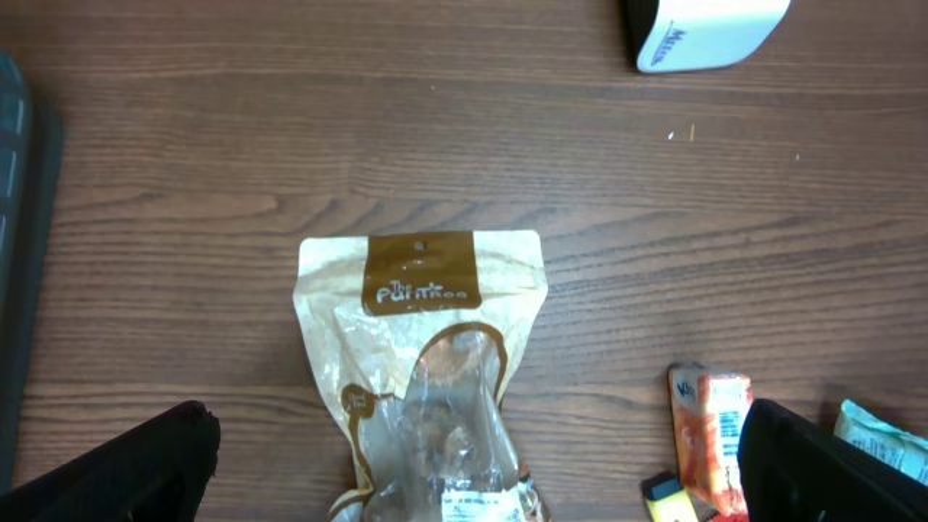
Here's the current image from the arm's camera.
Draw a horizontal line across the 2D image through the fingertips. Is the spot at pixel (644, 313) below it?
no

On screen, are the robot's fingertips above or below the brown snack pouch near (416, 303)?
below

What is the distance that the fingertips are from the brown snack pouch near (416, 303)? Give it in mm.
182 mm

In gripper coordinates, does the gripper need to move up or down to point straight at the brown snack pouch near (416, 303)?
down

